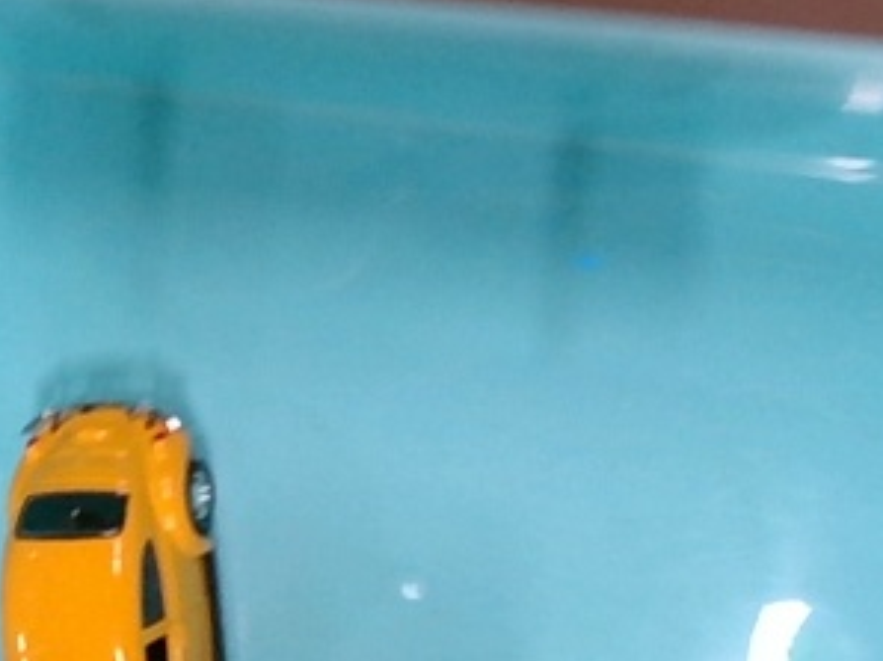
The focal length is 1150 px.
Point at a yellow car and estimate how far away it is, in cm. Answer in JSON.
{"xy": [108, 588], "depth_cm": 24.8}
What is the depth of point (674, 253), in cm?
26.0
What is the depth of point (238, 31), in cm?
20.5
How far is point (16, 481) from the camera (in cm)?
26.5
